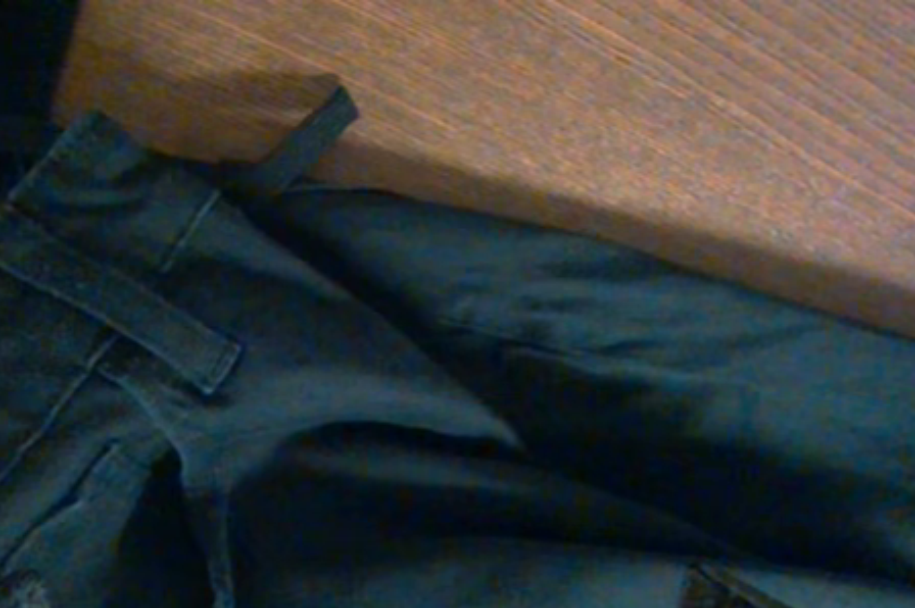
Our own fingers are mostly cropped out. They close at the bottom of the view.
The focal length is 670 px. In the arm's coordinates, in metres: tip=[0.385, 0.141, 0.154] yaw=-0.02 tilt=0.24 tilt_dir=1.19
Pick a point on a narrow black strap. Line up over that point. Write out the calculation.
Narrow black strap: pixel (260, 180)
Going straight down, the gripper lands at: (338, 416)
Offset right in the image ≈ -0.024 m
Offset up in the image ≈ 0.066 m
Image right, in the arm's axes = (cos(yaw), sin(yaw)) = (cos(-0.02), sin(-0.02)) = (1.000, -0.020)
Image up, in the arm's axes = (-sin(yaw), cos(yaw)) = (0.020, 1.000)
Move = offset right × image right + offset up × image up = -0.024 × (1.000, -0.020) + 0.066 × (0.020, 1.000) = (-0.023, 0.066) m
New position = tip + move = (0.385, 0.141) + (-0.023, 0.066) = (0.362, 0.207) m
Length of the move = √((-0.023)² + 0.066²) = 0.070 m
Lined up already (within 0.02 m)? 0.070 ≥ 0.02, so no
